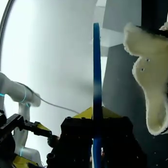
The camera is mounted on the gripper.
Work out whether the spot at <81, 39> or the spot at <153, 120> is the more distant one.
the spot at <81, 39>
Quick one: depth of the spot at <53, 42>?
1.38m
How far does the spot at <70, 25> lie from the point of view of this shot?
1.31m
At what distance from the camera does the spot at <78, 124> appear?
0.08m
Need depth of the spot at <61, 99> from the camera.
1.60m
